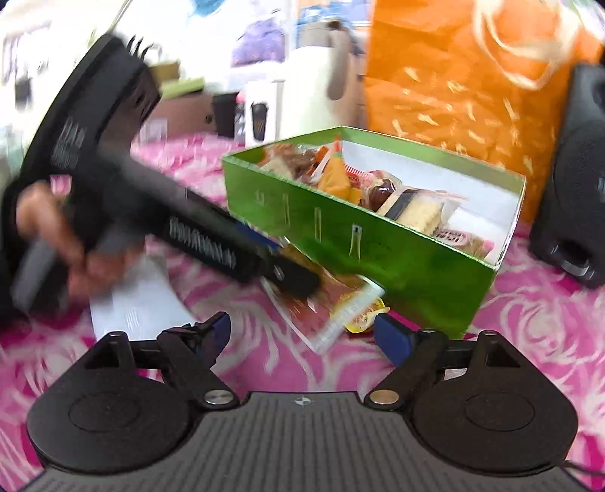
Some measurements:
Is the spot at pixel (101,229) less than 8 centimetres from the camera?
Nope

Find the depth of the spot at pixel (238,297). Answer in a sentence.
The depth is 20.2 centimetres.

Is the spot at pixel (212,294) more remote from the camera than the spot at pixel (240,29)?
Nope

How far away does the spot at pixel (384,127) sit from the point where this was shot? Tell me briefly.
Depth: 36.4 centimetres.

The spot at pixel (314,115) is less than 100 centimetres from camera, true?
Yep

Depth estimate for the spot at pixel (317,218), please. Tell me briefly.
21.1 centimetres.

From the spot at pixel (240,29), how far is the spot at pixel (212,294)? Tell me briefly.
~69.2 centimetres

